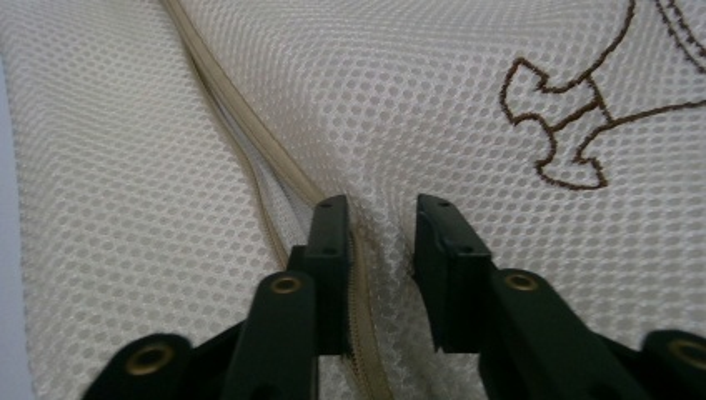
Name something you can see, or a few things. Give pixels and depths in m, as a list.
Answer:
- zipper (225,100): 0.140 m

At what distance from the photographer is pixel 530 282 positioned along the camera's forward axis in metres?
0.07

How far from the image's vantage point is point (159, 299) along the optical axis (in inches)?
3.72

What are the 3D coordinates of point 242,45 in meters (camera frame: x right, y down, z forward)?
(-0.044, -0.062, 0.144)

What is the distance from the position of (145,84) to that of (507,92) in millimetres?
142

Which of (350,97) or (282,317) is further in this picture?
(350,97)

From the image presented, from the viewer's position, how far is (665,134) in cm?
12.9

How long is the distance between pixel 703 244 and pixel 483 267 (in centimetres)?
7.6

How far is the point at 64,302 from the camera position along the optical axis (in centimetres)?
9.3

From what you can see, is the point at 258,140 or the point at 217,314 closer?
the point at 217,314

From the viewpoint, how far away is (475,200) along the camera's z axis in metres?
0.12

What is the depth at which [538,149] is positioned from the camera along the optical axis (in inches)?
4.97

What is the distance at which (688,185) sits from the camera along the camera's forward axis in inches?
4.43

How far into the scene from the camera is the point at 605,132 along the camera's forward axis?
0.430 feet

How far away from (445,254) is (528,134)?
0.08 meters

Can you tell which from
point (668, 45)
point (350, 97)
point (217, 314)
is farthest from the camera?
point (668, 45)

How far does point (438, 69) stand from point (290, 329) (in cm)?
10.7

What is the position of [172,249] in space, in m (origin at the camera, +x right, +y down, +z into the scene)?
(-0.050, 0.014, 0.101)
